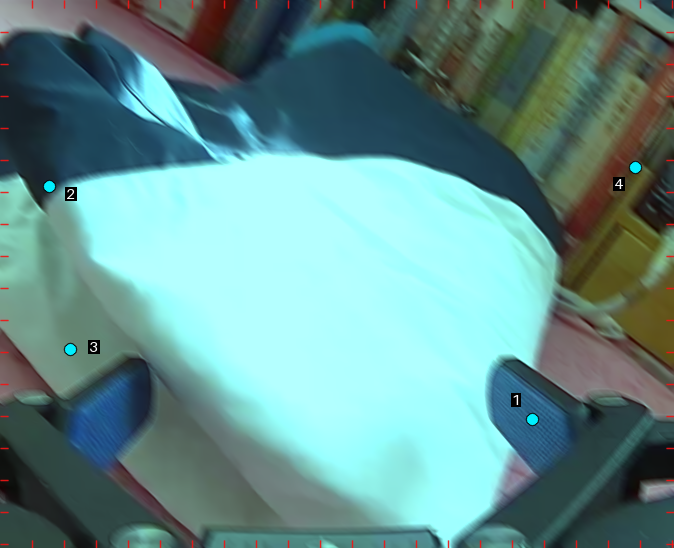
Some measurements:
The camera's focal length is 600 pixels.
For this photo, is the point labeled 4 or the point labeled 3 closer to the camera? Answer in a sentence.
Comparing the point labeled 4 and the point labeled 3, the smaller distance from the camera belongs to the point labeled 3.
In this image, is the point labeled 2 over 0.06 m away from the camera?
Yes.
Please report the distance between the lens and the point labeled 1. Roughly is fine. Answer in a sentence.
The distance from the camera to the point labeled 1 is 0.12 m.
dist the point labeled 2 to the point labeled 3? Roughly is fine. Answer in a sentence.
The distance separating the point labeled 2 and the point labeled 3 is roughly 0.05 m.
